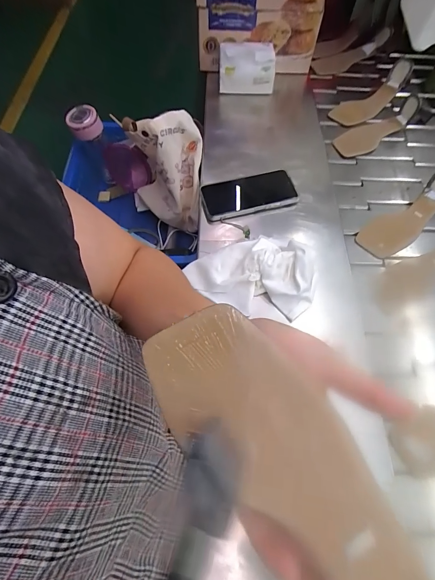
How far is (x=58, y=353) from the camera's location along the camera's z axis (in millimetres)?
194

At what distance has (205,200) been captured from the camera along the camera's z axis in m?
0.550

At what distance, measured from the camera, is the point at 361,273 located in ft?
1.794

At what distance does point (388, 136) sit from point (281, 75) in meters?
0.295

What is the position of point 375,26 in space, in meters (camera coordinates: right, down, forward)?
(0.439, -0.730, 0.871)

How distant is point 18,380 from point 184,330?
0.308 feet

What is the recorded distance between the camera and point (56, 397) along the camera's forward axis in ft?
0.601

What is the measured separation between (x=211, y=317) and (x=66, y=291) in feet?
0.339

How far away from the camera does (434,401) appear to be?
441 mm

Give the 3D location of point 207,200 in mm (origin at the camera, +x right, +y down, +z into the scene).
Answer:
(-17, -156, 548)

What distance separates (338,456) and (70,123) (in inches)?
28.22

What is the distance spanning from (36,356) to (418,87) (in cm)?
110.4

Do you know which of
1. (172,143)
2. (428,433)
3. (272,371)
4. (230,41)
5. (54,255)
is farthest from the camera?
(230,41)

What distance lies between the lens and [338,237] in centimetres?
55.1

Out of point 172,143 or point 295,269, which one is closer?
point 295,269

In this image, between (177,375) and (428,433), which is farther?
(428,433)

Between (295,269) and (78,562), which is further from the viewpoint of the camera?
(295,269)

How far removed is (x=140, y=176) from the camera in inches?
29.23

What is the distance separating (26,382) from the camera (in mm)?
174

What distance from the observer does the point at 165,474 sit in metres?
0.290

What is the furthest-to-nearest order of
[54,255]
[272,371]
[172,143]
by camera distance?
[172,143] > [54,255] > [272,371]

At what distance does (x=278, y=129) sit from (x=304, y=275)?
39.7 cm

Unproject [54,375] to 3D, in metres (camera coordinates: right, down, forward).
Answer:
(-0.097, 0.050, 0.186)
